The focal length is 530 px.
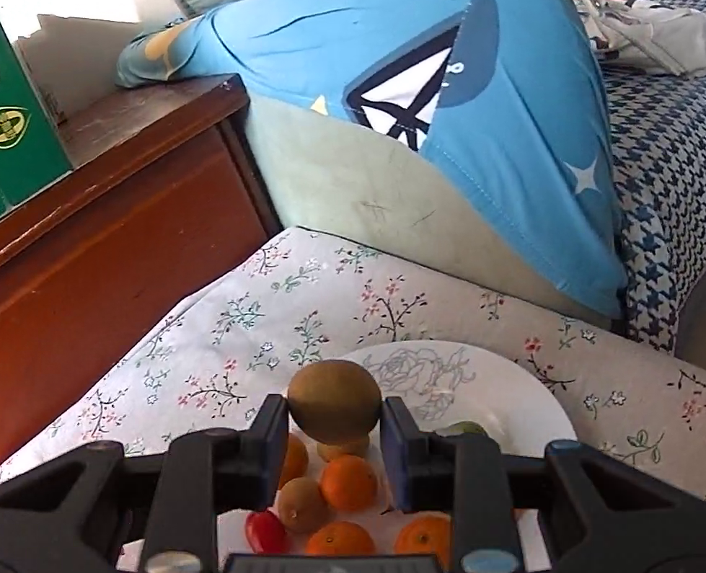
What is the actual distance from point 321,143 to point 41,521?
37.3 centimetres

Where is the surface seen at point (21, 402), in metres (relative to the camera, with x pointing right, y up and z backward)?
(-0.285, -0.102, -0.394)

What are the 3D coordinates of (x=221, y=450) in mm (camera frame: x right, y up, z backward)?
(-24, -31, -95)

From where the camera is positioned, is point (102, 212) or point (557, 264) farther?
point (102, 212)

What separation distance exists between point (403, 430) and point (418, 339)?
241 millimetres

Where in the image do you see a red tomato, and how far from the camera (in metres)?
(265, 531), 0.253 metres

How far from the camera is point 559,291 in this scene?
31.7 cm

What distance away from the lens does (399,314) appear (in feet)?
1.214

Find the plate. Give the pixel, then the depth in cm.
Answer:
[519,396], 27.5 cm

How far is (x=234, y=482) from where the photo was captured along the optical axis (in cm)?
9.1

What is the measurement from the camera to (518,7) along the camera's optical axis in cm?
23.0

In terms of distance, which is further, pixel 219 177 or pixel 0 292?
pixel 219 177

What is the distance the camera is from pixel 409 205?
1.219 ft

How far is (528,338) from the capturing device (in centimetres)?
31.2

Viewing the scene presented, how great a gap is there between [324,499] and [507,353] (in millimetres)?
137

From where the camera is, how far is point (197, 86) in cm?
45.6

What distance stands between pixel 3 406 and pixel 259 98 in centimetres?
34.8

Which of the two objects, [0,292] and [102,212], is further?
[102,212]

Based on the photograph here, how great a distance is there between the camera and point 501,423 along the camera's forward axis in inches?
10.72

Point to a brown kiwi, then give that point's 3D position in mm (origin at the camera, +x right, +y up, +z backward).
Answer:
[335, 403], at (-4, -30, -133)
